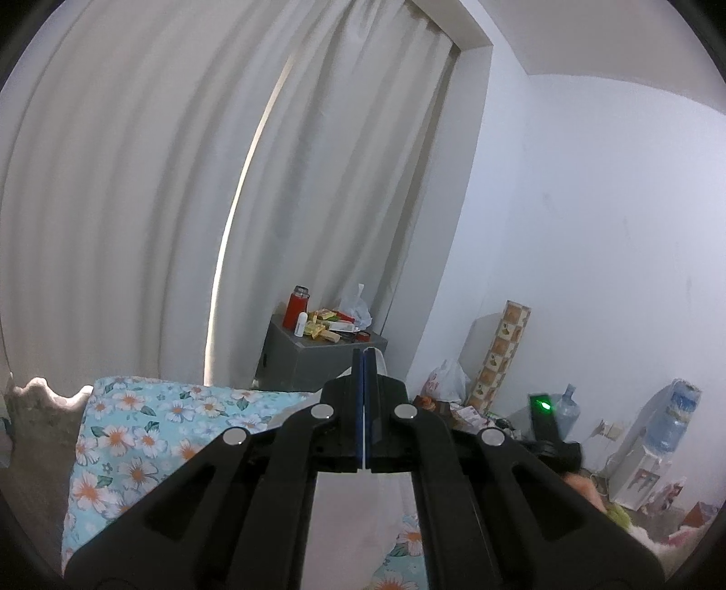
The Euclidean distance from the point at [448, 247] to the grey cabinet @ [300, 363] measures 0.94 m.
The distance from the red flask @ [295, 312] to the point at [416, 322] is 0.67 m.
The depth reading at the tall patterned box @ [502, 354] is 1.48 m.
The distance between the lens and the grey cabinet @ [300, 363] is 1.09 m.
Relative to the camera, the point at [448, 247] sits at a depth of 1.42 m.
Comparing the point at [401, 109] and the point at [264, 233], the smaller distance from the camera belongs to the point at [264, 233].
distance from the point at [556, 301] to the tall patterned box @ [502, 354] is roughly 0.50 m
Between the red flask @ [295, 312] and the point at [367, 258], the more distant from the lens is the point at [367, 258].
